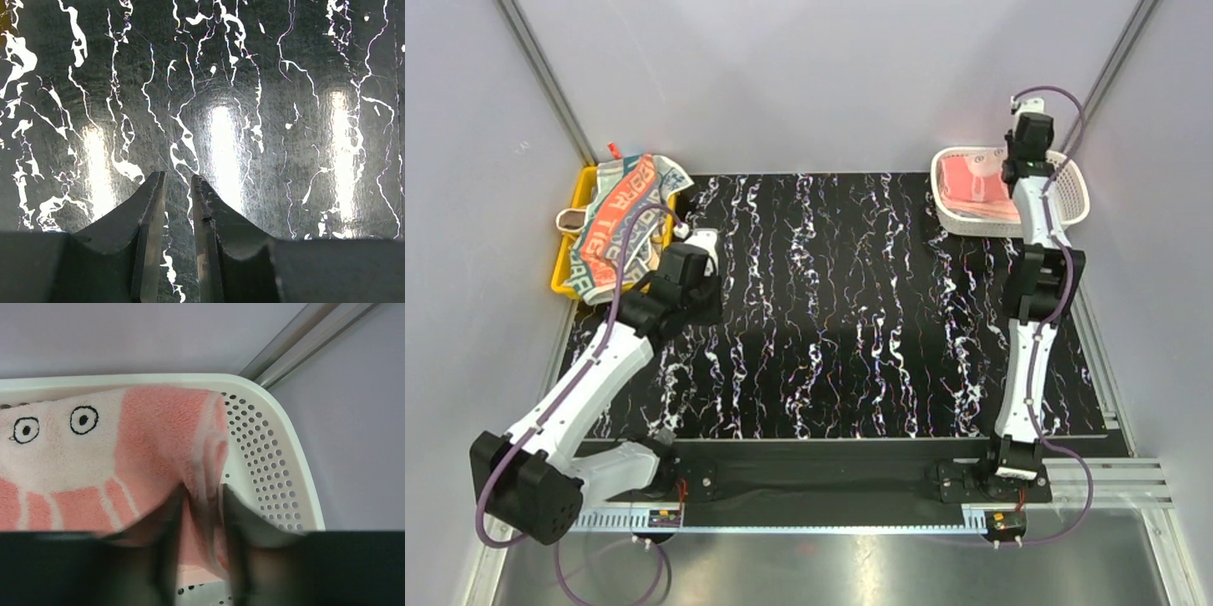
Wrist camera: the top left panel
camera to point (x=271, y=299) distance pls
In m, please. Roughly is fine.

0.04 m

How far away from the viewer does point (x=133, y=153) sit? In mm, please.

301 mm

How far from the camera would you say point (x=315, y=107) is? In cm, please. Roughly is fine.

32 cm

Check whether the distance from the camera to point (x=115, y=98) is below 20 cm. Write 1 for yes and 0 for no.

0

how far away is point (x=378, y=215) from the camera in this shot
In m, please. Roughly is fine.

0.34 m

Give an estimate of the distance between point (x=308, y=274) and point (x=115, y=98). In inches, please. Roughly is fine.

11 in

